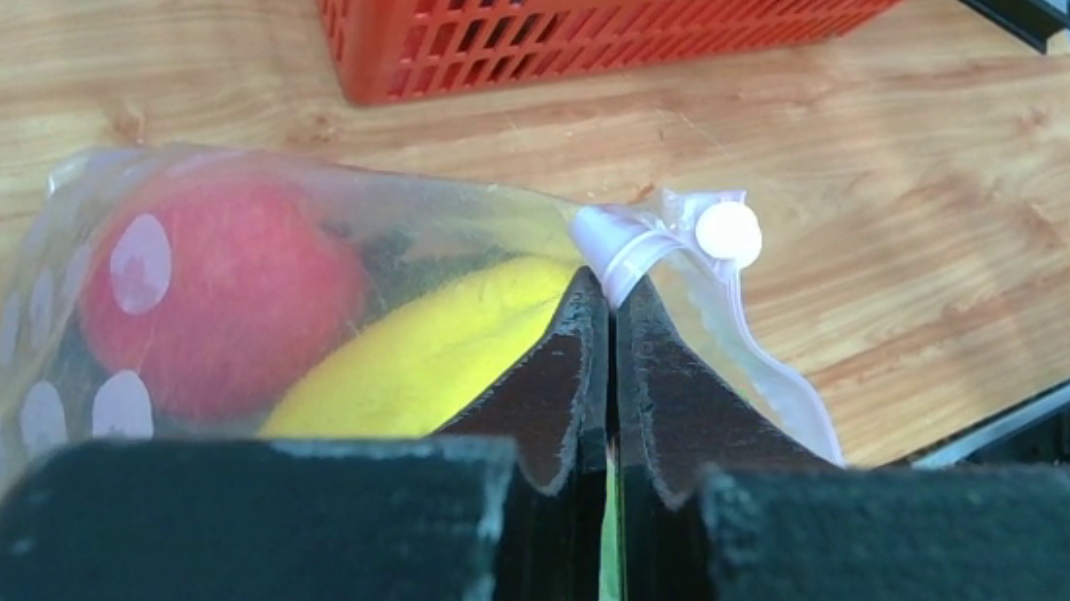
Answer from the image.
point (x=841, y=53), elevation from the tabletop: 0 mm
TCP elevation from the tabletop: 300 mm
